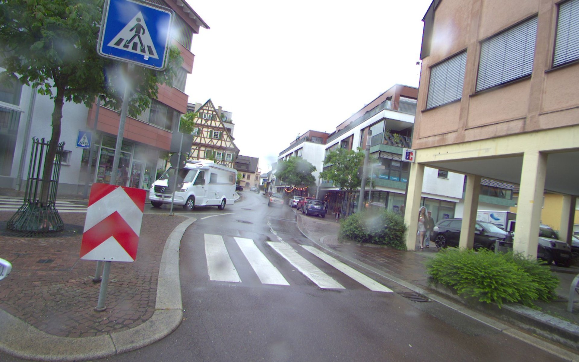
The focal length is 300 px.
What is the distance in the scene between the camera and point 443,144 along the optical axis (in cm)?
950

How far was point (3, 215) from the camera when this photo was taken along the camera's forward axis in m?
7.08

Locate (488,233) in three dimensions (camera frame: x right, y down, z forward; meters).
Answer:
(7.70, 1.69, 11.61)

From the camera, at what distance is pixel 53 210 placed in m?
6.30

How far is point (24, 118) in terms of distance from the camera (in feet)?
44.4

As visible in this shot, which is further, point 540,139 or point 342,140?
point 342,140

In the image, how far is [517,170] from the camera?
9659mm

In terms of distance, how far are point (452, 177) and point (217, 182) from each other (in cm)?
2132

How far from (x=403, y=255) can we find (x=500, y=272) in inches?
212

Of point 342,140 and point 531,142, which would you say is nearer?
point 531,142

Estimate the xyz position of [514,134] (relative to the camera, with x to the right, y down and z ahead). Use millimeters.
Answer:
(5596, -1305, 7427)

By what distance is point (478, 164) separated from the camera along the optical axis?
31.3 ft

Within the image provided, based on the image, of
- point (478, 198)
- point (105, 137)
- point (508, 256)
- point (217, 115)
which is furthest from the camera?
point (217, 115)

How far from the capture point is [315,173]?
46343mm

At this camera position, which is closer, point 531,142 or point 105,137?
point 531,142

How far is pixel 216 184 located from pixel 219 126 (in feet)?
97.4

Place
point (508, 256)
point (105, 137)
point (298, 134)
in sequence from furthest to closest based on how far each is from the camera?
point (298, 134)
point (105, 137)
point (508, 256)

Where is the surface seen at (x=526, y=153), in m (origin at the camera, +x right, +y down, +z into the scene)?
(5.63, -0.81, 7.10)

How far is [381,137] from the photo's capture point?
26.5 meters

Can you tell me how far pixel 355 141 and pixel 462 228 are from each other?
22130mm

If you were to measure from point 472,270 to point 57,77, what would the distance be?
9042 mm

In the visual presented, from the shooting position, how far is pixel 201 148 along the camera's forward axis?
1771 inches

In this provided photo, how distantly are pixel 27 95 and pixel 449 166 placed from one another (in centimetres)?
1826
